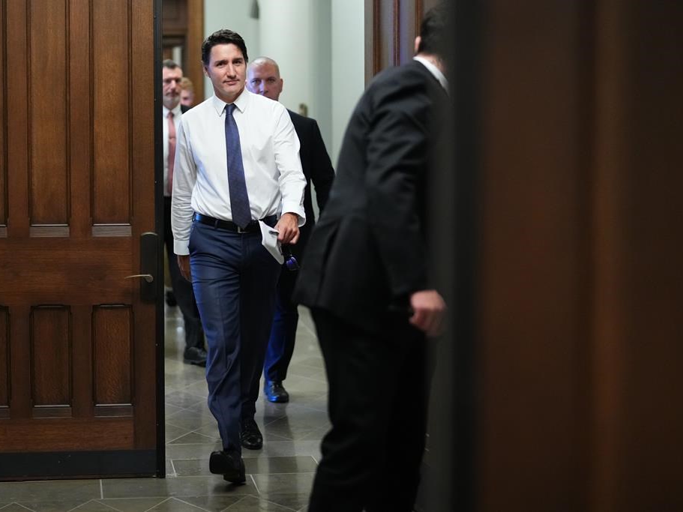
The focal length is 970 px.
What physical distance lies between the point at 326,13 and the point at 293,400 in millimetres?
4060

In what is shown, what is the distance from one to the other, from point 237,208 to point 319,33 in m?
4.85

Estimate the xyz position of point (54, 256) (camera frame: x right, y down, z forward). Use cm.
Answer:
(-110, 0, 370)

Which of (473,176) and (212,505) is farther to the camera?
(212,505)

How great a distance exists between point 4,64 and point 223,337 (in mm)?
1318

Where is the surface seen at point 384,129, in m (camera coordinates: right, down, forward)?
(0.10, -0.28, 2.14)

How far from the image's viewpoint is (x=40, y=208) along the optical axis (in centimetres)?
369

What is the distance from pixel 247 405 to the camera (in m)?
4.28

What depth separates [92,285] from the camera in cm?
373

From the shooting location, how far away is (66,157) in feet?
12.1

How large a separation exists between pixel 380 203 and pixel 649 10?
1.28m

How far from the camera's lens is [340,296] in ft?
7.31

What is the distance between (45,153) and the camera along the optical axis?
145 inches

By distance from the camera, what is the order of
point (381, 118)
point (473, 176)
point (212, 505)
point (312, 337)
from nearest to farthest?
point (473, 176) → point (381, 118) → point (212, 505) → point (312, 337)

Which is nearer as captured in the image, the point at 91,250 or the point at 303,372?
the point at 91,250

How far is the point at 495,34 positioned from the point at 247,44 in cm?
1087

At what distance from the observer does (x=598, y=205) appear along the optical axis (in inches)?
33.9

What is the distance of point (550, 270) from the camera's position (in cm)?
87

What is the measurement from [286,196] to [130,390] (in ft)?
3.22

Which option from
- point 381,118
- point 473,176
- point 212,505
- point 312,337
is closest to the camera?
point 473,176

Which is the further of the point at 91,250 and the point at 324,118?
the point at 324,118

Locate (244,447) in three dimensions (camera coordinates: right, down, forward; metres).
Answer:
(-0.44, 0.86, 4.35)

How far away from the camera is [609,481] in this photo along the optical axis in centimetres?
89
